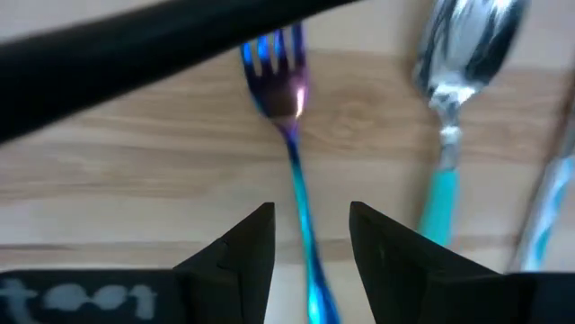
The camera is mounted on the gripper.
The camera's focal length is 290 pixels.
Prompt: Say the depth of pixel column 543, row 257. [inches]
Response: Around 7.2 in

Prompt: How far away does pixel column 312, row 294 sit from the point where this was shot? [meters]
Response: Around 0.181 m

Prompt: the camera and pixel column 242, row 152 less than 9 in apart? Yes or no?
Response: Yes

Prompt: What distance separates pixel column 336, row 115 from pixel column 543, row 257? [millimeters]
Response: Around 166 mm

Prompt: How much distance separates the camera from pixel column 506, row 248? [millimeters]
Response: Around 181 mm

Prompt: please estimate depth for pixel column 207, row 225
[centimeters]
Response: Around 16.4 cm

